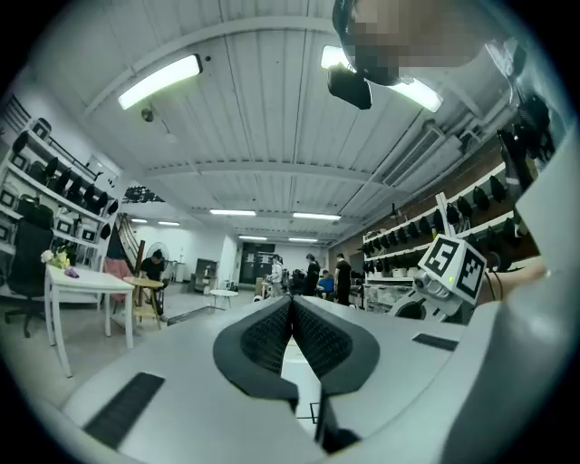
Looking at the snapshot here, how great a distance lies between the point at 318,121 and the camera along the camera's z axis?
1.523 m

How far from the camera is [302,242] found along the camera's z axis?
17.805 ft

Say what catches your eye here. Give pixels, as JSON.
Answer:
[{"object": "tabletop", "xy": [300, 381]}]

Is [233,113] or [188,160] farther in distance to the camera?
[188,160]

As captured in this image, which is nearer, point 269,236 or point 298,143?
point 298,143

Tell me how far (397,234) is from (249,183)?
10.114 feet

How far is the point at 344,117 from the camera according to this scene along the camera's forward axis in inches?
55.08

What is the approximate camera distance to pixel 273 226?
16.713 feet

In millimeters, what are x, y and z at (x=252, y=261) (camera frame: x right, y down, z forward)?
(-1430, 1243, 5154)

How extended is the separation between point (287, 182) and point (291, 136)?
1.126m

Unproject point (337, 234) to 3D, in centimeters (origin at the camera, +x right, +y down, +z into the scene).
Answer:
(184.7, 18.1, 506.9)

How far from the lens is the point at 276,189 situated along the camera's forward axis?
124.13 inches

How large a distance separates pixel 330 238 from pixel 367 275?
7.884 ft

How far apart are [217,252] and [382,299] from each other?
4.762m

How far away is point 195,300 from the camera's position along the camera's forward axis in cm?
331.4

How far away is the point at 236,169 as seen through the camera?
87.60 inches

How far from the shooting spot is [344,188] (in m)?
2.866

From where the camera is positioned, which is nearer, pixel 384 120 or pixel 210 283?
pixel 384 120
